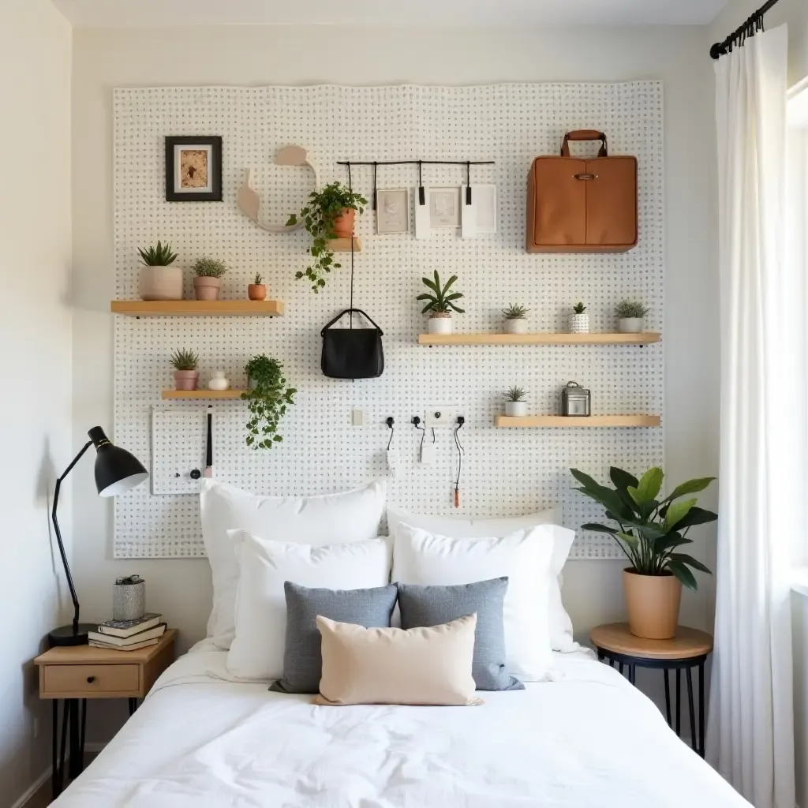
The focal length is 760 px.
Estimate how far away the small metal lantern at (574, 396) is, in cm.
296.9
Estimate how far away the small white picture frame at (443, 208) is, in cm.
304.3
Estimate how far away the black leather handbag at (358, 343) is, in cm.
294.5
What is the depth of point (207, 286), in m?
2.91
